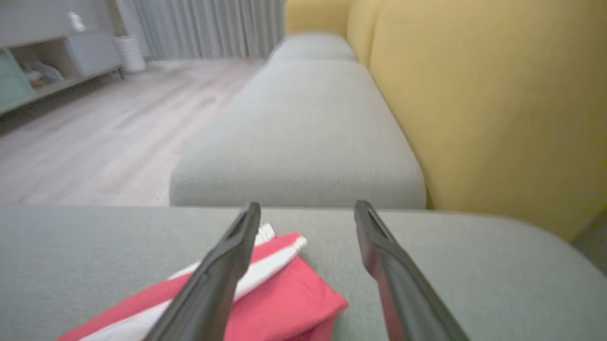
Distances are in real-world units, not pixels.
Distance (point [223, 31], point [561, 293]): 367.4 cm
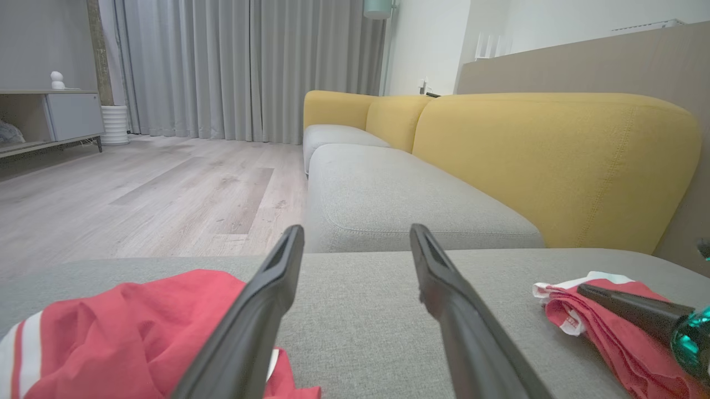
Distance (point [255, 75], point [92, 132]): 169.8 cm
